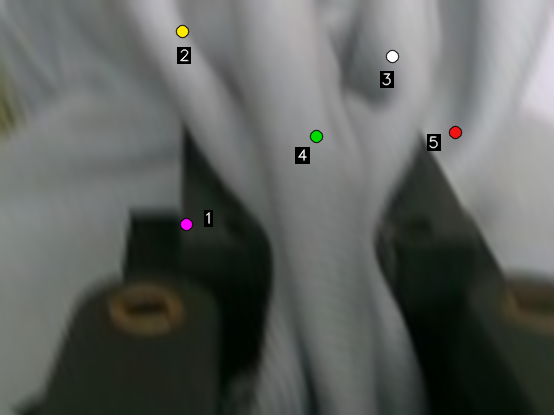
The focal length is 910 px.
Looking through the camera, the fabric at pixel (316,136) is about 0.087 meters away.
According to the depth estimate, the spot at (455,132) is 0.133 meters from the camera.
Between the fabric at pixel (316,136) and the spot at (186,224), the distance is 0.015 meters.
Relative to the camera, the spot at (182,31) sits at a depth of 0.096 meters.
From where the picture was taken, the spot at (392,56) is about 0.102 meters away.
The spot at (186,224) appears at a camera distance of 0.086 meters.
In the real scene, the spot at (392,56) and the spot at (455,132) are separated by 0.034 meters, point to point.
